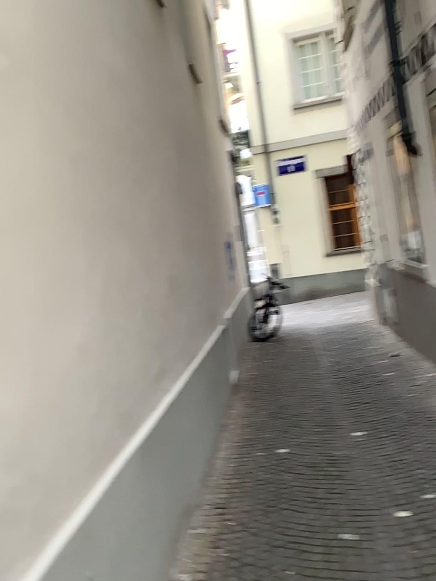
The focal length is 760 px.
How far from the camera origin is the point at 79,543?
7.62 ft

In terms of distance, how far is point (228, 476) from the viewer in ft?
16.0

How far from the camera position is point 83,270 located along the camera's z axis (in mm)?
2836

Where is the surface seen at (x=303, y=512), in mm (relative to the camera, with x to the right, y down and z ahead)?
(469, 1218, 4155)

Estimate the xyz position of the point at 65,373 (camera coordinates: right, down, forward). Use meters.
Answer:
(-0.51, 0.28, 2.49)

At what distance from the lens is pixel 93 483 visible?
103 inches

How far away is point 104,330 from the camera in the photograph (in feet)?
10.0

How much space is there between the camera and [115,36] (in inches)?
156

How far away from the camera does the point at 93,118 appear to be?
3.25 meters

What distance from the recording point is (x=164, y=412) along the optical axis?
392 centimetres

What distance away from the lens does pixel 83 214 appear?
292 cm

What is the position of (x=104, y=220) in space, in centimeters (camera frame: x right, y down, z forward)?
(-49, -30, 326)
